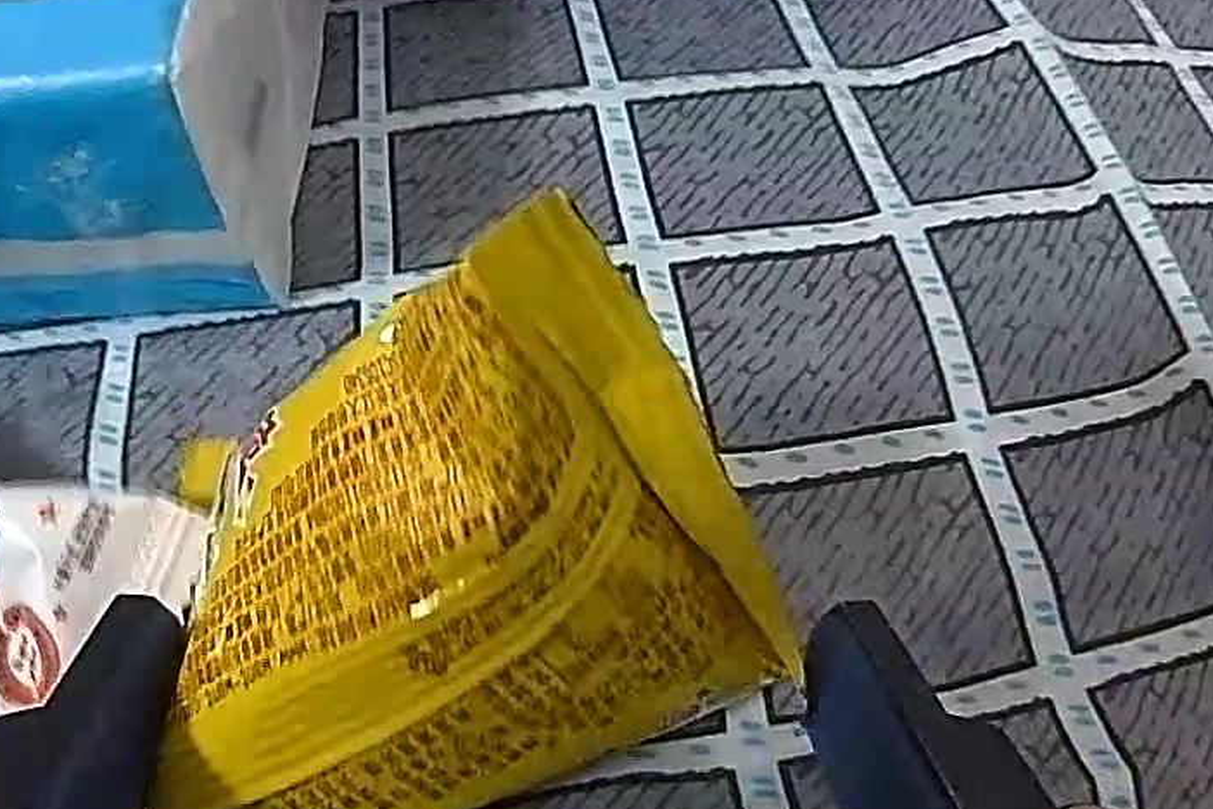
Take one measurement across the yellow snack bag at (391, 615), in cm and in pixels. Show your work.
Physical span ≈ 4.4 cm
Opposite edges: (297, 387), (470, 808)
Span in the image = √((470 − 297)² + (808 − 387)²) = 455 px
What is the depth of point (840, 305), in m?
0.156
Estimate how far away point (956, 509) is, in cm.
13.5
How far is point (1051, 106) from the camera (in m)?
0.174
